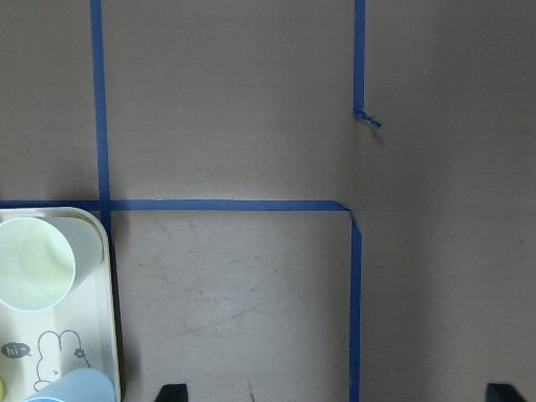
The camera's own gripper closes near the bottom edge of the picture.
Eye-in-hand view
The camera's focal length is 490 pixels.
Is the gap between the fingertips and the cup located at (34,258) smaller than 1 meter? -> yes
